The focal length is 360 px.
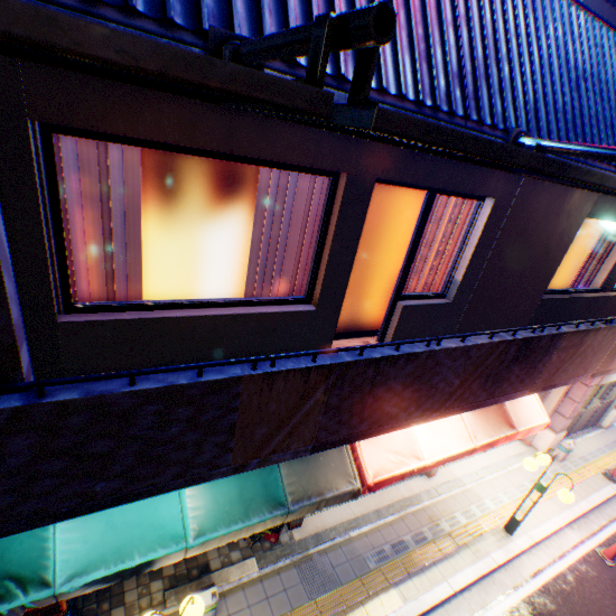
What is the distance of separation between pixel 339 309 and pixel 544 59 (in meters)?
3.25

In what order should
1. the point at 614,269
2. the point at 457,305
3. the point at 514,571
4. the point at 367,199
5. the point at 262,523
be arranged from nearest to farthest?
the point at 367,199
the point at 262,523
the point at 457,305
the point at 514,571
the point at 614,269

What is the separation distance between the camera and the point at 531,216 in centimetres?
579

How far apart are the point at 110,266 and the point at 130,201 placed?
0.68m

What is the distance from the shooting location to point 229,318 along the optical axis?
409 centimetres

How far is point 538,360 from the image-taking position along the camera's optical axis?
5.27 metres

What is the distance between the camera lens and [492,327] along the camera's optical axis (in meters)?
6.85

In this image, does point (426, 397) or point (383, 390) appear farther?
point (426, 397)

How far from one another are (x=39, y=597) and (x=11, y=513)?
5.77 ft

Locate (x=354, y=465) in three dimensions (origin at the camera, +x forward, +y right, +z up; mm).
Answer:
(5410, 712, -2433)

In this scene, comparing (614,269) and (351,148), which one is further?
(614,269)

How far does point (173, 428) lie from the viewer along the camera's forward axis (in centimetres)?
275

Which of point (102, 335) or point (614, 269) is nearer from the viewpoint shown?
point (102, 335)

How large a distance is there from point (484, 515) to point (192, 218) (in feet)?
30.6

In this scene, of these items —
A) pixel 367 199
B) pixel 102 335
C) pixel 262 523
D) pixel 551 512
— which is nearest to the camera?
pixel 102 335

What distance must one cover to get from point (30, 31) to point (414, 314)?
540 centimetres

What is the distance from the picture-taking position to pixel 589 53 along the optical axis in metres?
4.01

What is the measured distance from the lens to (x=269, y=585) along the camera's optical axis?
6.21 m

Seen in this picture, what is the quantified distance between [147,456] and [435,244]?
15.7 ft

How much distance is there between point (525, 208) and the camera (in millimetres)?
5628

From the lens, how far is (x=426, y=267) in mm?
5714

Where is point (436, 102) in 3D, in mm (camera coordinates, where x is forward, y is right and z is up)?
(2671, 920, 1470)

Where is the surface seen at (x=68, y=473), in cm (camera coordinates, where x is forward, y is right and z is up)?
(250, -173, -119)
